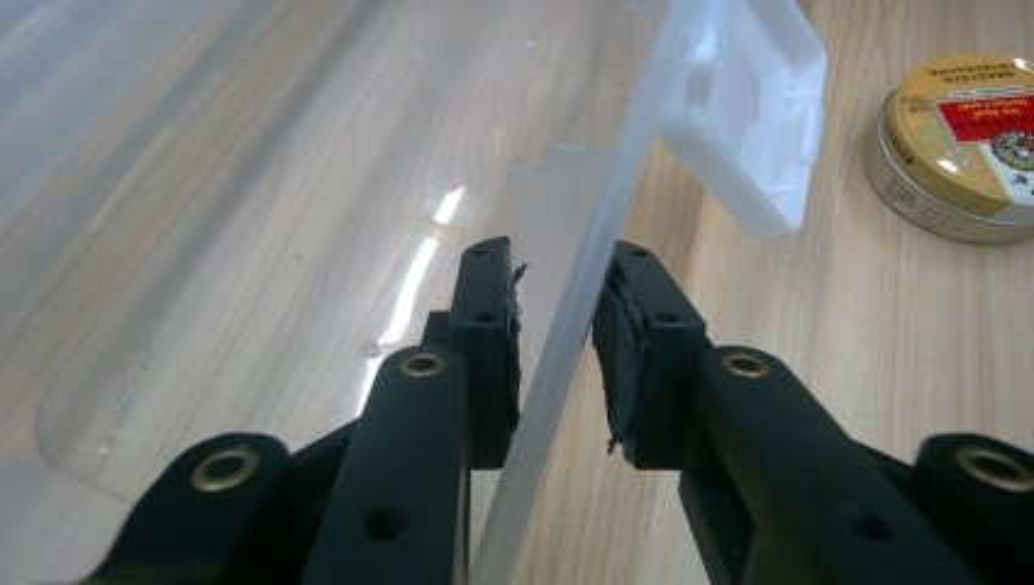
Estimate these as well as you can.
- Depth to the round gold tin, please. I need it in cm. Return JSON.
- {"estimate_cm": 17.7}
